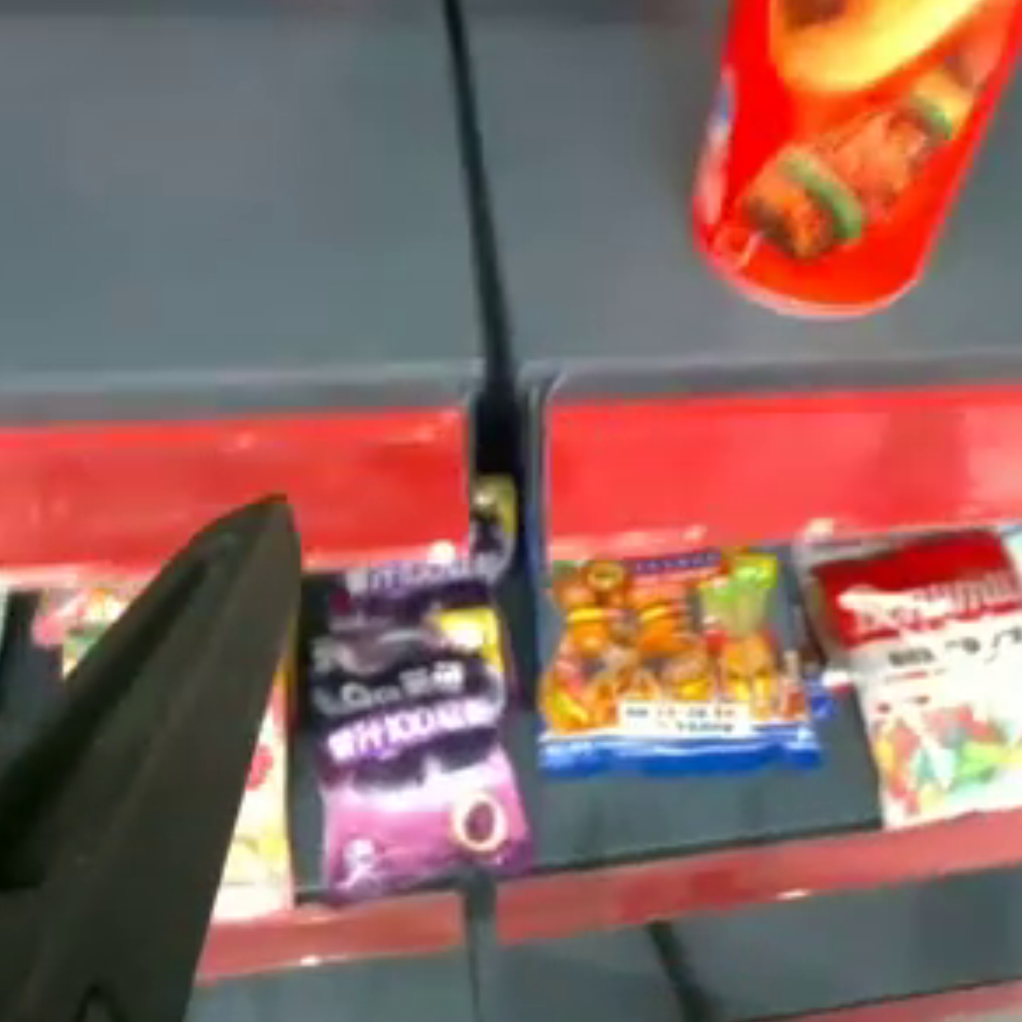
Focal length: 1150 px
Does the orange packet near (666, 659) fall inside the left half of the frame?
no
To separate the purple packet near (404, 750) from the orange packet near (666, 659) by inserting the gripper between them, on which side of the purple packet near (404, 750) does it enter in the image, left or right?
right
